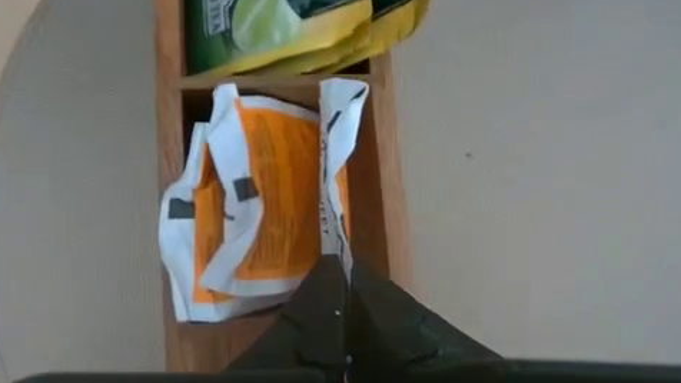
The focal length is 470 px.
If I'm looking through this camera, how far away is point (645,176) (cm)? Leave out the unit.
Answer: 24.2
Taking depth into account, what's the distance between point (572,356) and point (75,32) (cm)? Leave out the unit.
Answer: 26.0
Camera-wise, point (658,125) or point (414,150), which is closer?
Answer: point (414,150)
Looking at this photo, is point (75,32) or point (554,312) farther from where the picture was taken?
Answer: point (554,312)
Along the viewing direction, how far away is point (537,125) (cm)? Leave out the unit.
Answer: 23.1
Quick one: depth of point (572,356) (cm)? Leave out the unit.
Answer: 21.8
Point (414,150) is how far from point (645,176) (cm)? Leave out the unit.
Answer: 12.1
